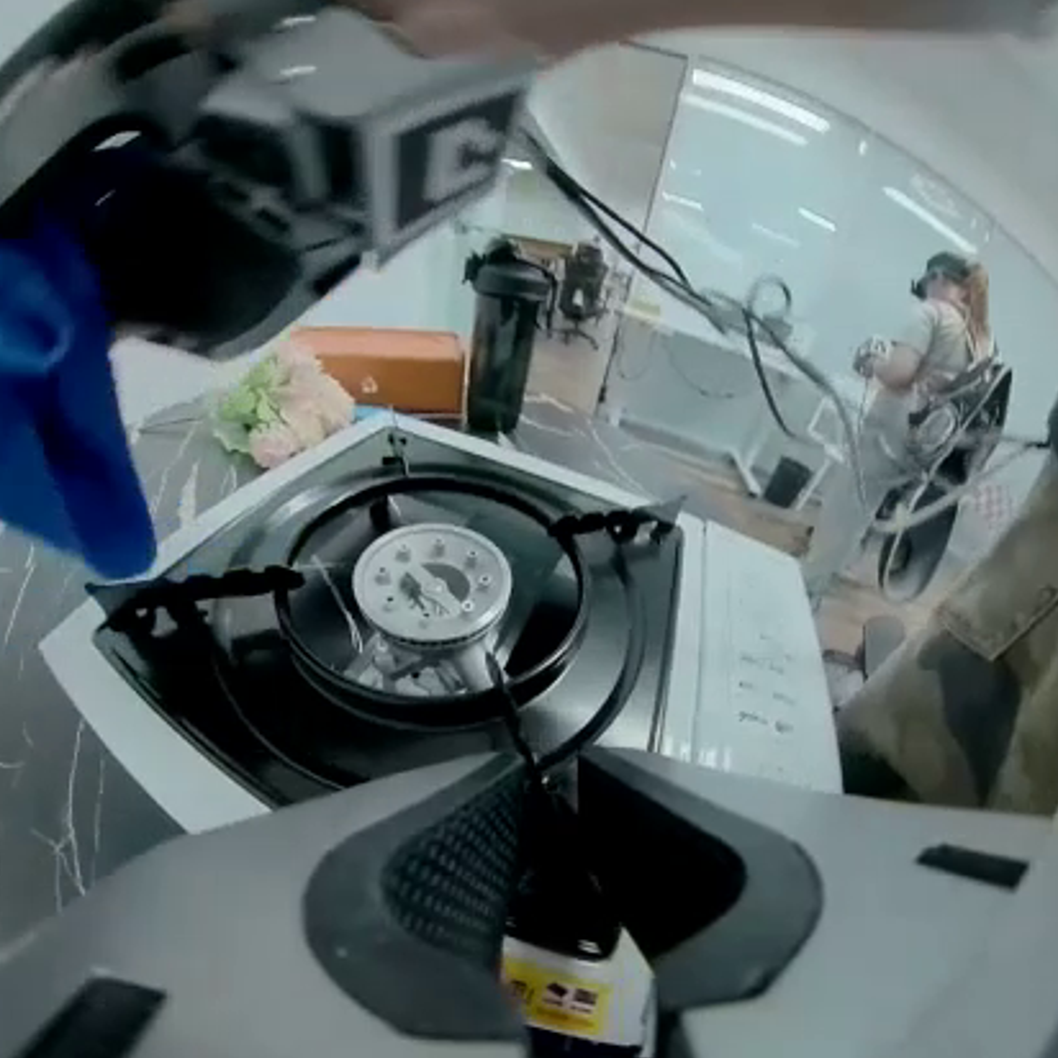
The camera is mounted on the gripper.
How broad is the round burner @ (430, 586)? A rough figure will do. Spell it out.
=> three inches
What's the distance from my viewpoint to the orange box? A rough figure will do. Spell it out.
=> eighteen inches
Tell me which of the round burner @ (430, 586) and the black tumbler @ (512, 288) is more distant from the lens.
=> the black tumbler
